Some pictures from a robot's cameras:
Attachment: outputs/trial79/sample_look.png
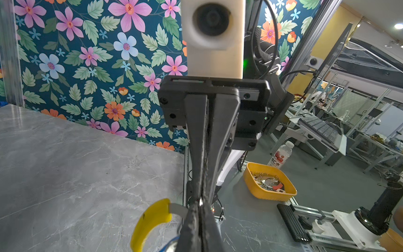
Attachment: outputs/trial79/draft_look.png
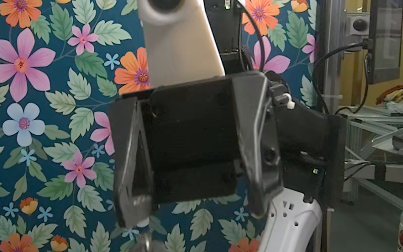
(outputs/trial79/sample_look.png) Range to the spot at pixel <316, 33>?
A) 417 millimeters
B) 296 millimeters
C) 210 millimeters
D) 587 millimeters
D)

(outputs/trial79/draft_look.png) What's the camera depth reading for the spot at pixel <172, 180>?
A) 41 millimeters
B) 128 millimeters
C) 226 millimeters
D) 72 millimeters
C)

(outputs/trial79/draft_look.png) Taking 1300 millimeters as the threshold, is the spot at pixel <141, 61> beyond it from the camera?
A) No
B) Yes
A)

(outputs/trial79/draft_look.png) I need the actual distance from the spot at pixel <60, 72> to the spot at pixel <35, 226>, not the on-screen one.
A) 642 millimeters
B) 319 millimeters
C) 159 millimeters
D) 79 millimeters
B)

